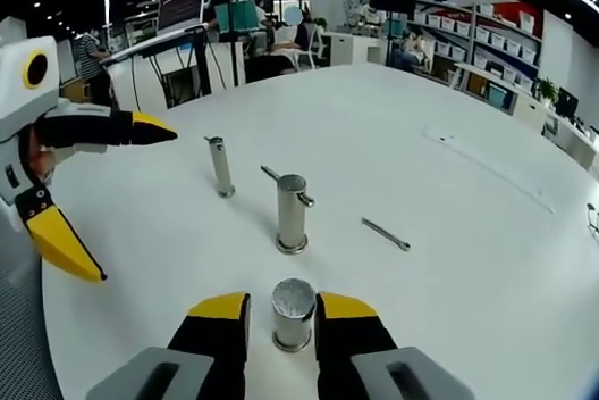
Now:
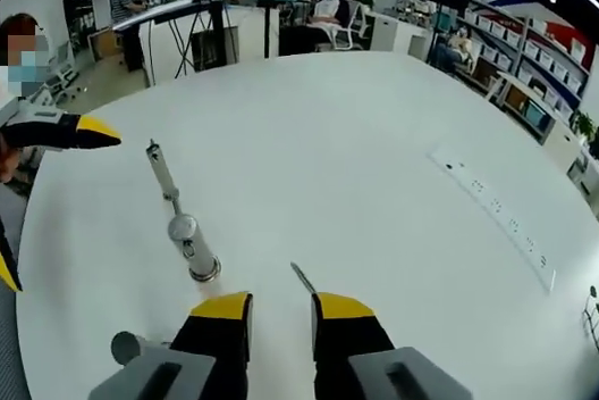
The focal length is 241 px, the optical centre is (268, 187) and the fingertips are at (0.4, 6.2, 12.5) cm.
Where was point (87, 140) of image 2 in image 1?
[141, 135]
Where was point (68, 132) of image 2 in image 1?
[122, 125]
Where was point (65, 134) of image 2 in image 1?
[117, 128]
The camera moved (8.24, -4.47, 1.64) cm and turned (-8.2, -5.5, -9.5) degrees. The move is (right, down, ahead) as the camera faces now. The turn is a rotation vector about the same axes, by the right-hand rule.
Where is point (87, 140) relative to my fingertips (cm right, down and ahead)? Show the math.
Same point in image 1: (141, 135)
Lens distortion: too large to triangulate
Estimated depth ≈ 16.7 cm
Right of the camera ≈ -16.2 cm
Down from the camera ≈ -4.2 cm
From the fingertips = (right, down, depth) - fingertips = (-16.2, -4.2, 16.7) - (0.4, 6.2, 12.5) = (-16.6, -10.4, 4.2) cm
Between the fingers? no
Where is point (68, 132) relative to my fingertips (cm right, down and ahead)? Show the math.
Same point in image 1: (122, 125)
Lens distortion: too large to triangulate
Estimated depth ≈ 15.5 cm
Right of the camera ≈ -17.9 cm
Down from the camera ≈ -5.0 cm
From the fingertips = (right, down, depth) - fingertips = (-17.9, -5.0, 15.5) - (0.4, 6.2, 12.5) = (-18.3, -11.2, 3.0) cm
Between the fingers? no
